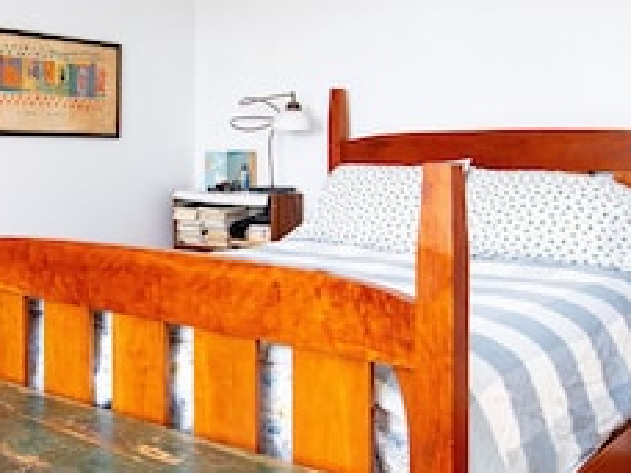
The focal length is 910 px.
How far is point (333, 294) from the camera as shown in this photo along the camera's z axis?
157 cm

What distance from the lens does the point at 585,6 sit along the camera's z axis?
11.0 ft

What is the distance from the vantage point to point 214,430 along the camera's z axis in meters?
1.76

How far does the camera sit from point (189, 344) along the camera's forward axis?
1860 millimetres

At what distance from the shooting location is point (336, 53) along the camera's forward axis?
391 centimetres

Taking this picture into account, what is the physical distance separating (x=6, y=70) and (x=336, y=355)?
7.57 ft

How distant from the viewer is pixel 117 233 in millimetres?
3953

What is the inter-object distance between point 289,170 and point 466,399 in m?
2.68

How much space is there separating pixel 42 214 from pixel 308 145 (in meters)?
1.20

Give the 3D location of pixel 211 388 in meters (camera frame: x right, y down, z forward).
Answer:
(-0.21, 0.29, 1.76)

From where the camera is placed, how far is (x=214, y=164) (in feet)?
13.9

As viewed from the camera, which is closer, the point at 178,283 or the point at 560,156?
the point at 178,283

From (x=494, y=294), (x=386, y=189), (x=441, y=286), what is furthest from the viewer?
(x=386, y=189)

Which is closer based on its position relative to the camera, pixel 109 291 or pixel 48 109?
pixel 109 291

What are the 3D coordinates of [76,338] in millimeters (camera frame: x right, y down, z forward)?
(-542, 231, 1994)

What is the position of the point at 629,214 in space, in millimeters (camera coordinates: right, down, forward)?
(939, -73, 2985)

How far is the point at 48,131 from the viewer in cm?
355

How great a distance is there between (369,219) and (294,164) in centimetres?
95

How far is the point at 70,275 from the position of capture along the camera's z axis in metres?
1.96

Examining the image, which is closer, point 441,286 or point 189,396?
point 441,286

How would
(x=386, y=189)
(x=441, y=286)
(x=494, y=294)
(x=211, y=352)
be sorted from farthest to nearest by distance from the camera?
(x=386, y=189), (x=494, y=294), (x=211, y=352), (x=441, y=286)

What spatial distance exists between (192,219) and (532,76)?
4.93 ft

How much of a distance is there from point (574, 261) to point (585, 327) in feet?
2.53
